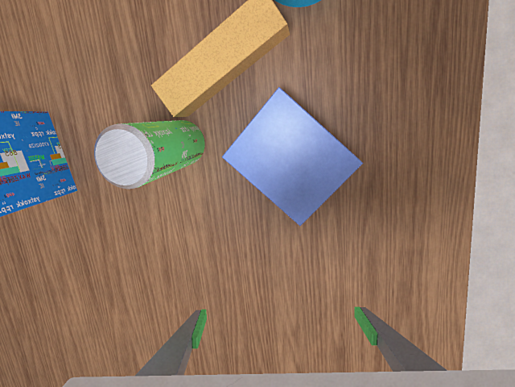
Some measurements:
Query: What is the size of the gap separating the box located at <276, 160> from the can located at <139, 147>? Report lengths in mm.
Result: 32 mm
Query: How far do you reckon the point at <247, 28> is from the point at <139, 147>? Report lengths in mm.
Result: 155 mm
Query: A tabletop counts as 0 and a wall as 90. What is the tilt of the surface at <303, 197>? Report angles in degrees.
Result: 0 deg
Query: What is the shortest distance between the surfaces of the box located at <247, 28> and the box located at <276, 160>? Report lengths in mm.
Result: 41 mm
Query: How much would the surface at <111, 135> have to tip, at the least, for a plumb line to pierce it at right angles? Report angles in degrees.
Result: 1 deg
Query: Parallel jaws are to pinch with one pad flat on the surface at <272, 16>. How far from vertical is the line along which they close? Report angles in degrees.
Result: 0 deg
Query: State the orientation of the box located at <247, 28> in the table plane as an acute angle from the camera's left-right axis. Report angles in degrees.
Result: 36 deg
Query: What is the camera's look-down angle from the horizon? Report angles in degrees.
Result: 73 deg
